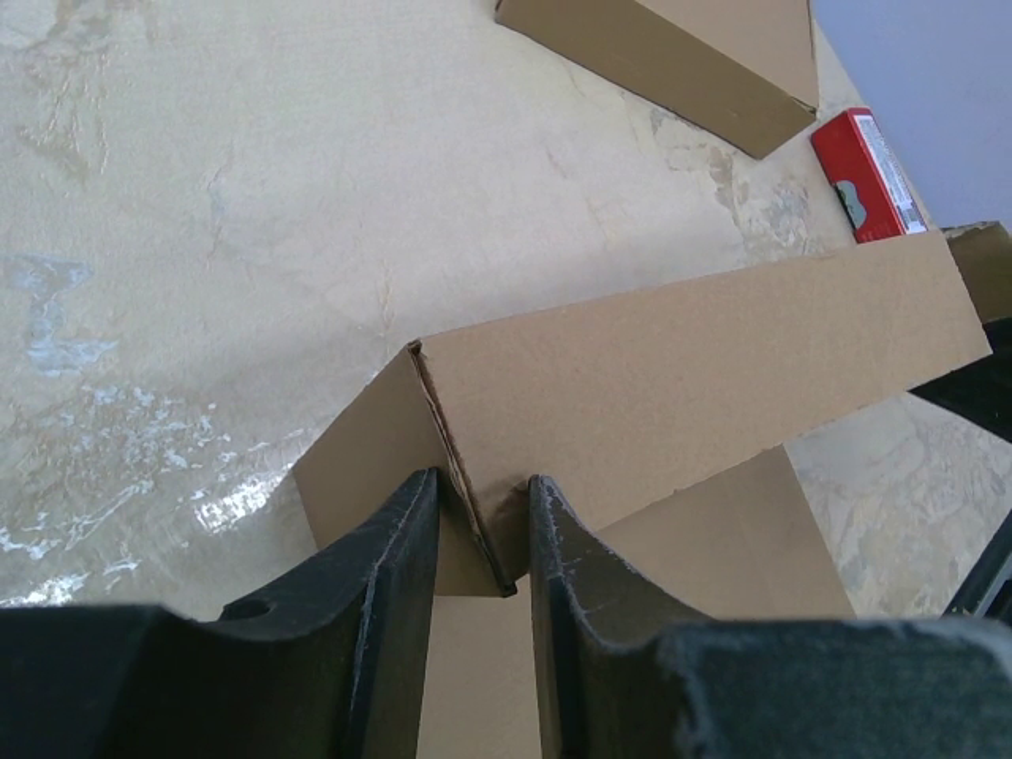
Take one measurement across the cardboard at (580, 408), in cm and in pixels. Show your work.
Physical span ≈ 30.1 cm
Edges: (317, 539), (935, 232)
Apparent span = sqrt((935 - 317)^2 + (539 - 232)^2) = 690 px
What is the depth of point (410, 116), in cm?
38.1
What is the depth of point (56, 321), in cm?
26.5
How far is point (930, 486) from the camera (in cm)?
51.7
